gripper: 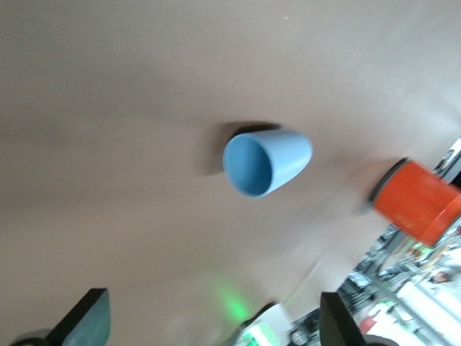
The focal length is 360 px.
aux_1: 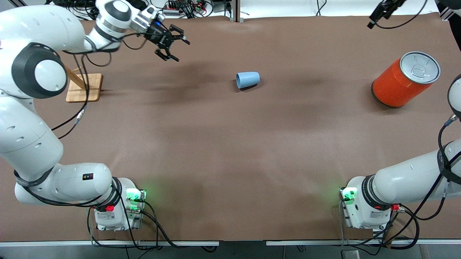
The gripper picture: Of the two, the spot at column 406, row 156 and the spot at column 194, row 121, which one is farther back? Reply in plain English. As for the spot at column 406, row 156 and the spot at column 194, row 121, the farther away is the spot at column 406, row 156.
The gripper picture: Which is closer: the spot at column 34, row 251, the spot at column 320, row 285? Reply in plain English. The nearer to the camera, of the spot at column 34, row 251 and the spot at column 320, row 285, is the spot at column 34, row 251.
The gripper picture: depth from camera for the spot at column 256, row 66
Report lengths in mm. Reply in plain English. Along the camera's viewing axis, the spot at column 256, row 66 is 398 mm out.
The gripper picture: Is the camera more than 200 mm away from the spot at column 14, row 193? Yep.
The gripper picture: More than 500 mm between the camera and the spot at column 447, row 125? Yep.
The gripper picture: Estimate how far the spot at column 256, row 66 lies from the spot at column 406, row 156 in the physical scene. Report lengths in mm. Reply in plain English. The distance from the spot at column 406, row 156 to the spot at column 256, row 66 is 807 mm.
